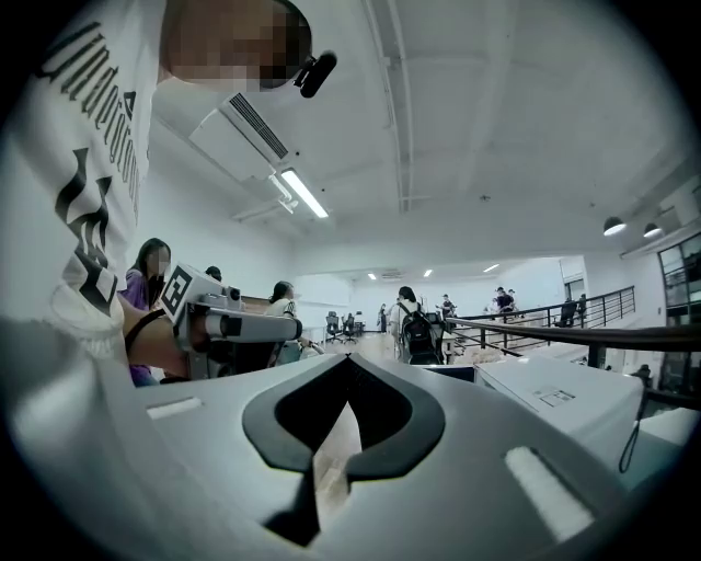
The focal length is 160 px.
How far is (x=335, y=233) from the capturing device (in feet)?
12.88

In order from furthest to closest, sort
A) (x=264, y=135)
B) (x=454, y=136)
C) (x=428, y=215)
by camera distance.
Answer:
(x=428, y=215) > (x=454, y=136) > (x=264, y=135)

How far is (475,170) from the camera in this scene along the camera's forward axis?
7.296 ft

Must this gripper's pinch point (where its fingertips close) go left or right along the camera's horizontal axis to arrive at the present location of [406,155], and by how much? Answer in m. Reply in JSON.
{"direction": "right", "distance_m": 0.851}

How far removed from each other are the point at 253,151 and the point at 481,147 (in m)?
3.12

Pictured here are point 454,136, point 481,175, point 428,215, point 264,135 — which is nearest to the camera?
point 264,135

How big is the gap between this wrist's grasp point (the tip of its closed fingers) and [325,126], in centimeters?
253.7

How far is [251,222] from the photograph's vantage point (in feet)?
9.74

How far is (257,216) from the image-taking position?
8.195ft

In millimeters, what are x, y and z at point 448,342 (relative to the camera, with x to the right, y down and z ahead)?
(1444, 1008, 2168)

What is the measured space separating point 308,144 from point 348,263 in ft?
8.13

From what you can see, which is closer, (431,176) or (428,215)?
(431,176)

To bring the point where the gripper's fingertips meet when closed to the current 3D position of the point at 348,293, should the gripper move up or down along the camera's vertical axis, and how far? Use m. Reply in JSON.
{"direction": "down", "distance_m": 0.606}

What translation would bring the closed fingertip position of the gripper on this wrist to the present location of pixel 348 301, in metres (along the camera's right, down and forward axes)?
(-0.103, 0.919, 5.818)

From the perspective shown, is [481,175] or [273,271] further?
[273,271]

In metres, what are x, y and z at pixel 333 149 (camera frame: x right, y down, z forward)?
(-0.265, -1.815, 2.050)

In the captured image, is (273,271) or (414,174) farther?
(273,271)

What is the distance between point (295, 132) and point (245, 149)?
2.618ft

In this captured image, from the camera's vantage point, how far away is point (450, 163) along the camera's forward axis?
221.0cm

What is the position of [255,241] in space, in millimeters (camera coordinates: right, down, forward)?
(-1970, -685, 3080)

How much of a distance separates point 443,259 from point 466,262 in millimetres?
497

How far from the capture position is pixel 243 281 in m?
2.78

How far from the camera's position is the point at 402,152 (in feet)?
6.92

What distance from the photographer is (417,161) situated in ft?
7.42

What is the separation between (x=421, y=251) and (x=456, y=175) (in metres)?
1.62

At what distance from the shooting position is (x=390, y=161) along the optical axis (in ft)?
7.37

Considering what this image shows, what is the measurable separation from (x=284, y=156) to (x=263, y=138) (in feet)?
1.00
